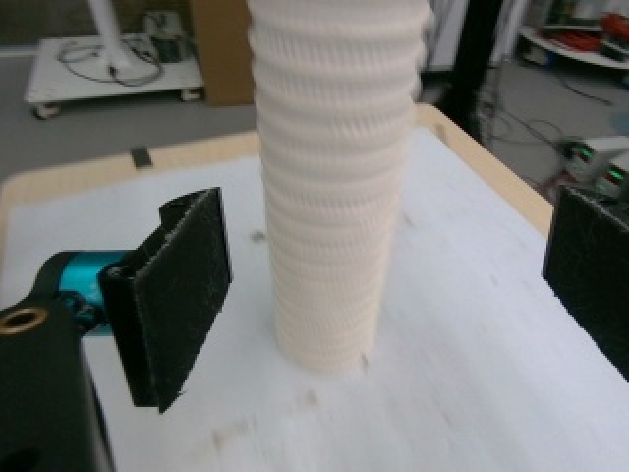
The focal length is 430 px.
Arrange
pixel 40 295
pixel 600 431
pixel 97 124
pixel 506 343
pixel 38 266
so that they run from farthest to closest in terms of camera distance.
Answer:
pixel 97 124 > pixel 38 266 > pixel 506 343 > pixel 600 431 > pixel 40 295

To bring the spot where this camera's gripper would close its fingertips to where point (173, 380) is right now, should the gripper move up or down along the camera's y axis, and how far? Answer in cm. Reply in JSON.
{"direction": "down", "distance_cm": 2.1}

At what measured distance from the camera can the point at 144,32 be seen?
230.2 centimetres

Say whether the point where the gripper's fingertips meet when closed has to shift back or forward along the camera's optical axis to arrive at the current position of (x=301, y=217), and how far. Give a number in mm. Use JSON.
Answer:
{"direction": "forward", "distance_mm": 110}

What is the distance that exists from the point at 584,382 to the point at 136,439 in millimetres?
334

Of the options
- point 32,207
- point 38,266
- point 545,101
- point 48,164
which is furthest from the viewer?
point 545,101

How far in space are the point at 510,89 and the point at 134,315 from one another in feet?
8.510

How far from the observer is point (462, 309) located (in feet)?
1.219

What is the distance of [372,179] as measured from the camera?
20.5 centimetres

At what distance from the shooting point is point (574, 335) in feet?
1.151

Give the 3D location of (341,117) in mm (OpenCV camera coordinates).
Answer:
(11, -49, 177)

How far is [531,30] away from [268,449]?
2966 millimetres

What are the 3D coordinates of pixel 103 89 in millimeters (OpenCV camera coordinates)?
(-869, -607, 1847)

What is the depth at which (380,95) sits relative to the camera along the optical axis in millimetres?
174

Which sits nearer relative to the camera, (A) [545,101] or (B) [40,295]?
(B) [40,295]

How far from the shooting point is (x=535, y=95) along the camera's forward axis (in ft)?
7.296

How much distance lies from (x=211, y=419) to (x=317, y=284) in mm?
133

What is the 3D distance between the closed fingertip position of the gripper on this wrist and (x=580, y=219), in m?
0.046

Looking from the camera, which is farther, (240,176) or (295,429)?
(240,176)

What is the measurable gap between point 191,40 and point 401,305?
82.83 inches

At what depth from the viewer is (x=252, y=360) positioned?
33.7cm

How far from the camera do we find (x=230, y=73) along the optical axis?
1852 mm

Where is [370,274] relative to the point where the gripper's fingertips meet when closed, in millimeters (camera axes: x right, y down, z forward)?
(15, 17, 147)

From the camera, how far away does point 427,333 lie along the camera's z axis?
353 mm

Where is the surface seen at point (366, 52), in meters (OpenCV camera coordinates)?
(0.020, -0.070, 0.160)

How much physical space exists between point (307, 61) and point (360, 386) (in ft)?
0.789
